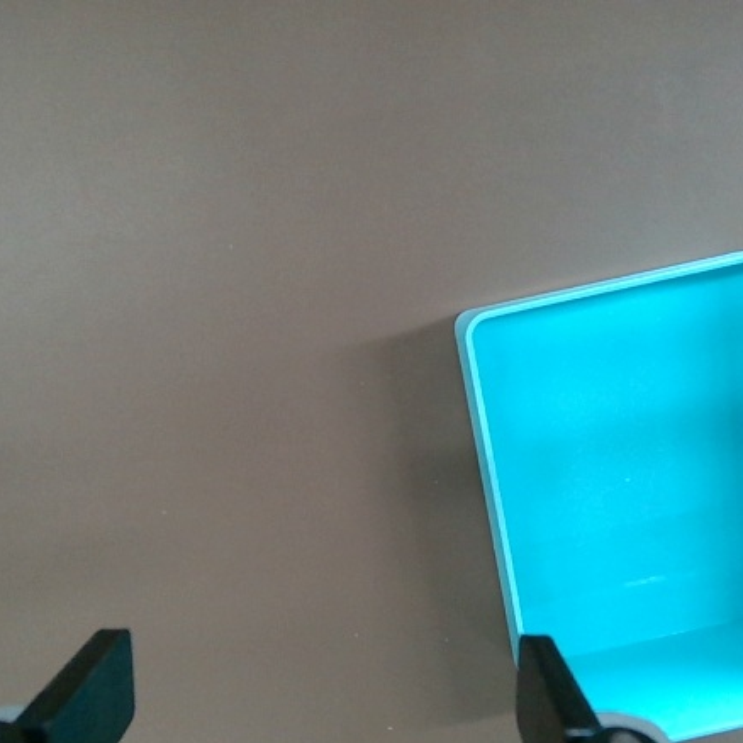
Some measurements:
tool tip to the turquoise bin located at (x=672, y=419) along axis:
34 cm
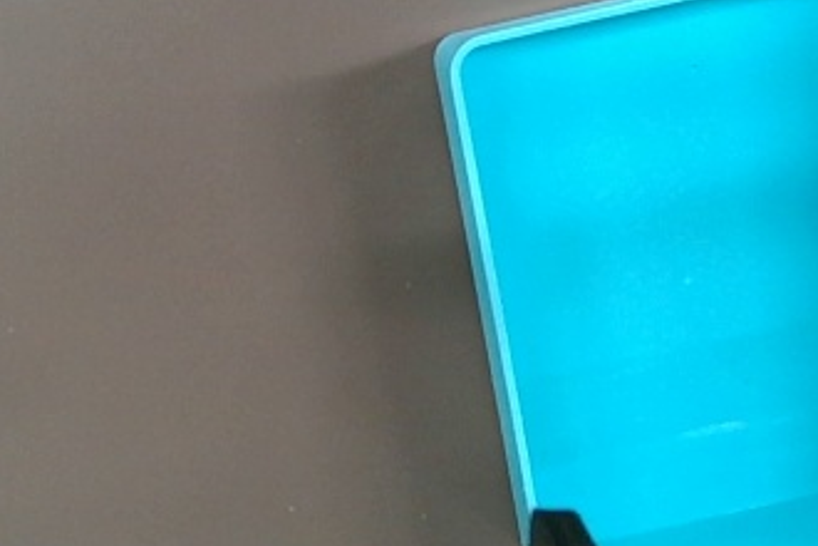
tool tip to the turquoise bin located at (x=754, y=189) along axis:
34 cm
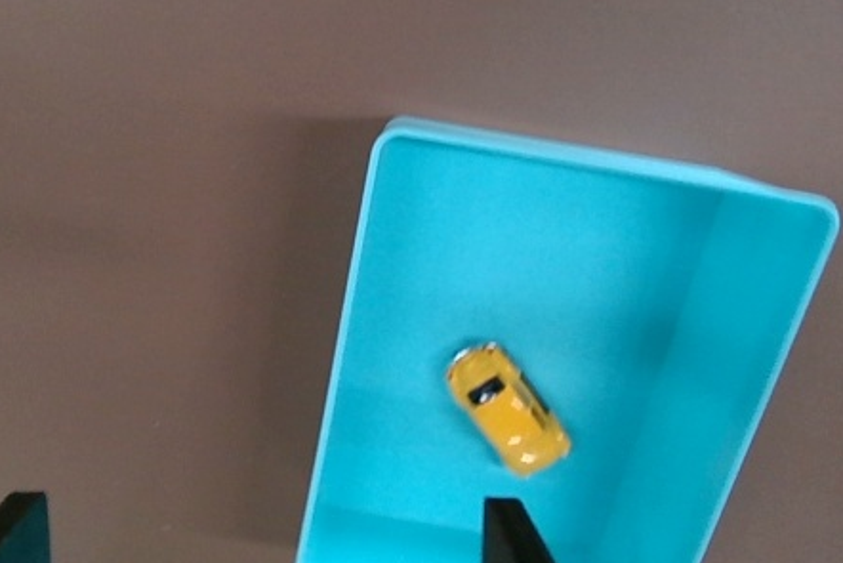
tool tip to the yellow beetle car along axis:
32 cm
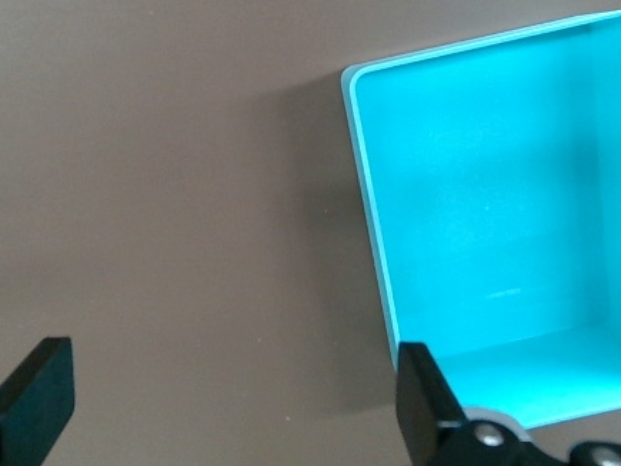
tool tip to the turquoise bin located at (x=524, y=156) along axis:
34 cm
